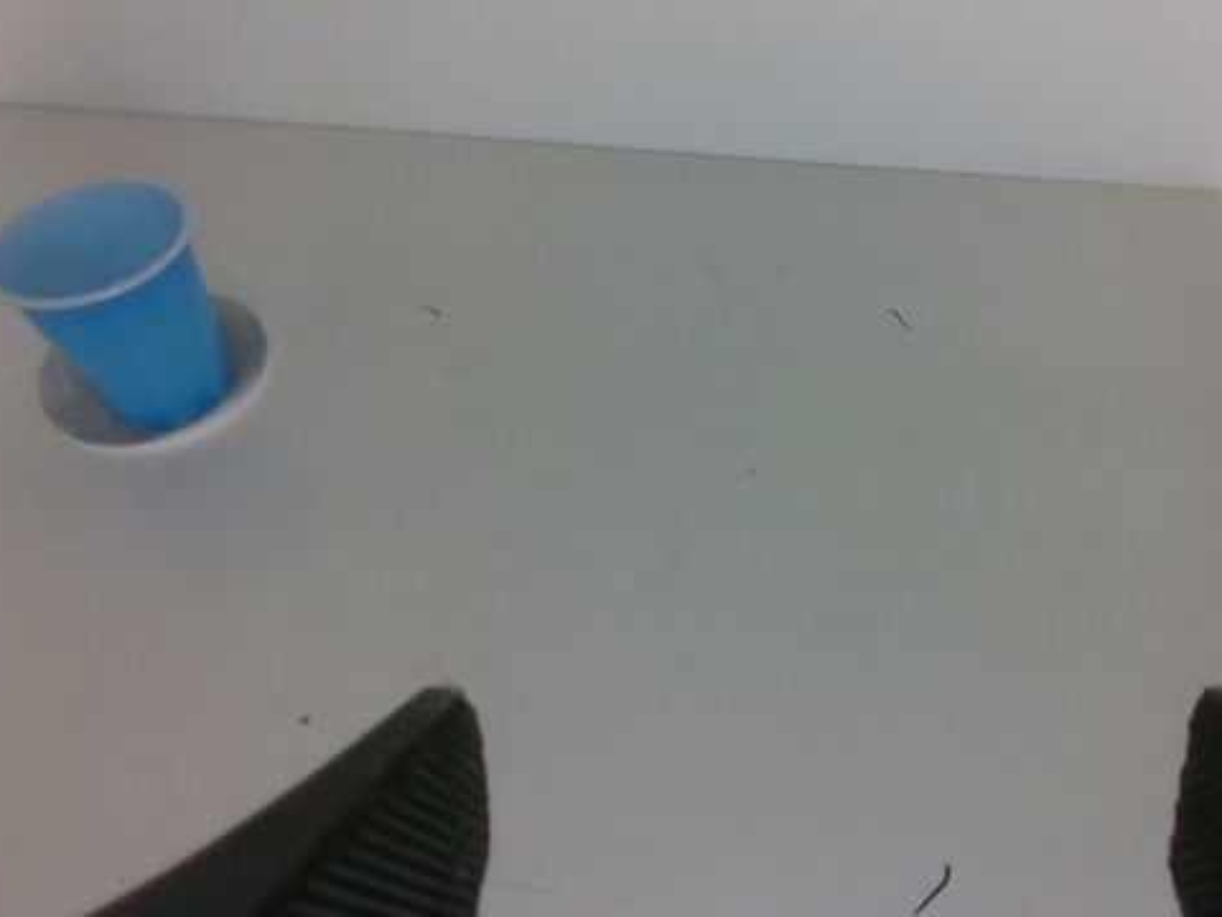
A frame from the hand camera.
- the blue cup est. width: 2.4 in
